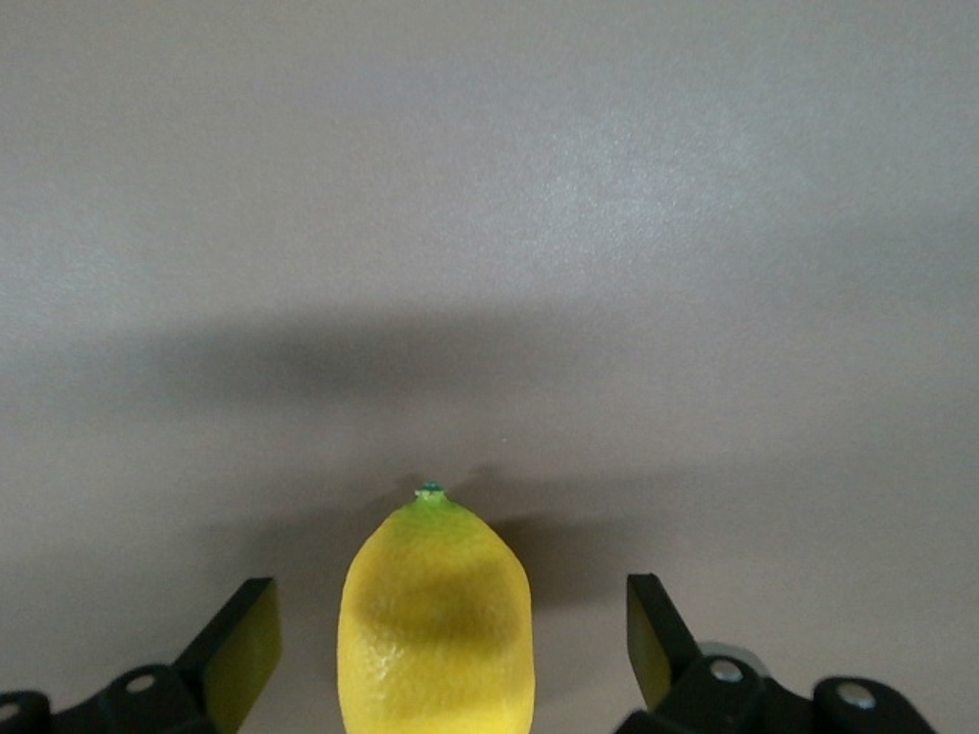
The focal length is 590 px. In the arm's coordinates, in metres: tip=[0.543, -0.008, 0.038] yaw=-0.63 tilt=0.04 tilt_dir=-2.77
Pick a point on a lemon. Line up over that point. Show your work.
Lemon: at (433, 635)
Where the gripper would land: (454, 584)
Offset right in the picture ≈ -0.005 m
Offset up in the picture ≈ -0.007 m
Picture right, in the arm's axes = (cos(yaw), sin(yaw)) = (cos(-0.63), sin(-0.63)) = (0.808, -0.589)
Picture up, in the arm's axes = (-sin(yaw), cos(yaw)) = (0.589, 0.808)
Move = offset right * picture right + offset up * picture up = -0.005 * (0.808, -0.589) + (-0.007) * (0.589, 0.808) = (-0.008, -0.003) m
Goal = tip + move = (0.543, -0.008) + (-0.008, -0.003) = (0.535, -0.011) m
Distance to move = sqrt((-0.008)^2 + (-0.003)^2) = 0.009 m
Lined up to begin with (within 0.02 m)? 0.009 < 0.02, so yes
